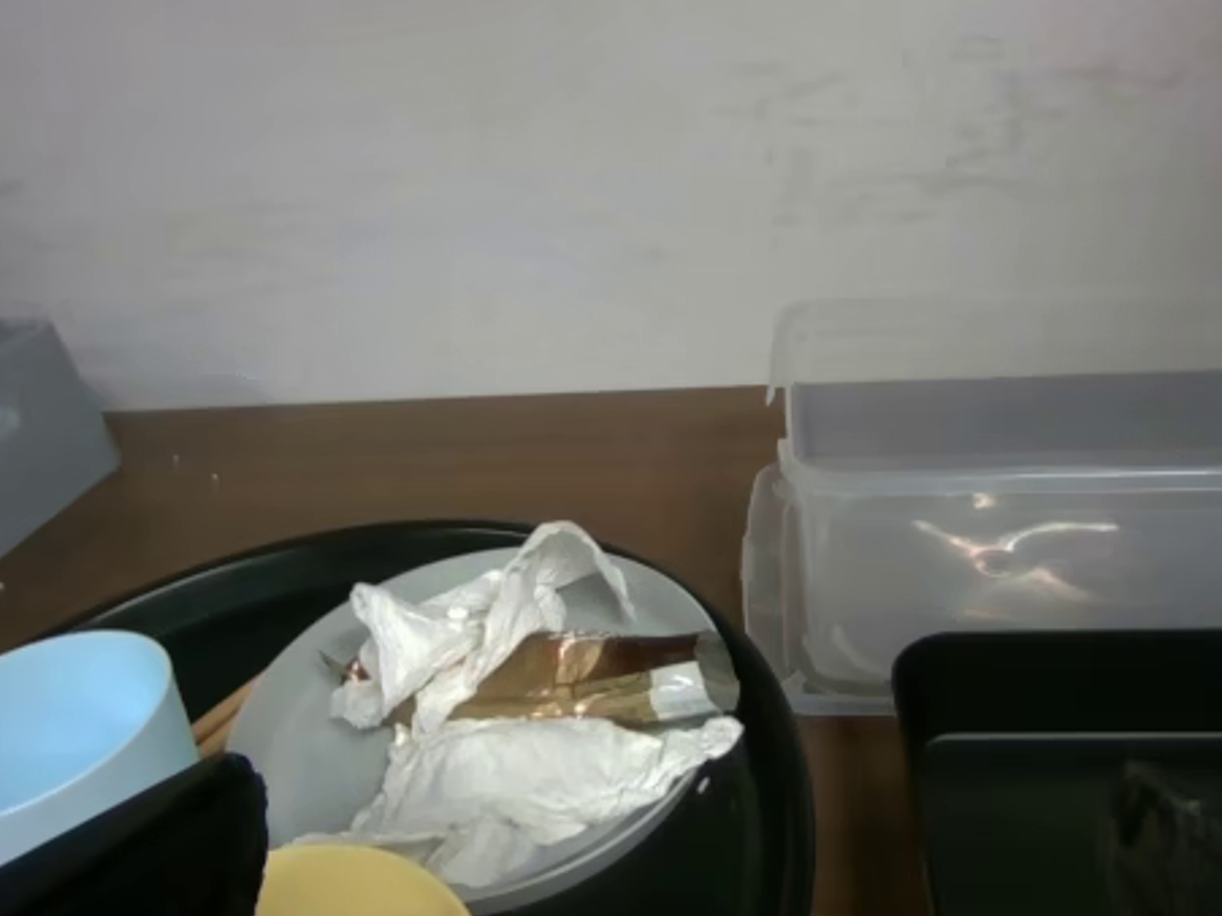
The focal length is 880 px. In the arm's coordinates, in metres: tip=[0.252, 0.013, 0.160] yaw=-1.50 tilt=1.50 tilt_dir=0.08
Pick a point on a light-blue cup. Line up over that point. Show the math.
Light-blue cup: at (23, 754)
Where the gripper would land: below the picture
Error right in the picture ~ -0.214 m
Error up in the picture ~ 0.128 m
Picture right, in the arm's axes = (cos(yaw), sin(yaw)) = (cos(-1.50), sin(-1.50)) = (0.071, -0.997)
Picture up, in the arm's axes = (-sin(yaw), cos(yaw)) = (0.997, 0.071)
Move = error right * picture right + error up * picture up = -0.214 * (0.071, -0.997) + 0.128 * (0.997, 0.071) = (0.112, 0.222) m
New position = tip + move = (0.252, 0.013) + (0.112, 0.222) = (0.364, 0.235) m
Distance to move = sqrt(0.112**2 + 0.222**2) = 0.249 m
Lined up before moving (within 0.02 m)? 0.249 >= 0.02, so no
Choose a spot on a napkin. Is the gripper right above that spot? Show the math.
Napkin: at (529, 787)
Where the gripper would land: below the picture
Error right in the picture ~ -0.068 m
Error up in the picture ~ 0.155 m
Picture right, in the arm's axes = (cos(yaw), sin(yaw)) = (cos(-1.50), sin(-1.50)) = (0.071, -0.997)
Picture up, in the arm's axes = (-sin(yaw), cos(yaw)) = (0.997, 0.071)
Move = error right * picture right + error up * picture up = -0.068 * (0.071, -0.997) + 0.155 * (0.997, 0.071) = (0.150, 0.079) m
New position = tip + move = (0.252, 0.013) + (0.150, 0.079) = (0.402, 0.092) m
Distance to move = sqrt(0.150**2 + 0.079**2) = 0.170 m
Lined up (within 0.02 m)? 0.170 >= 0.02, so no
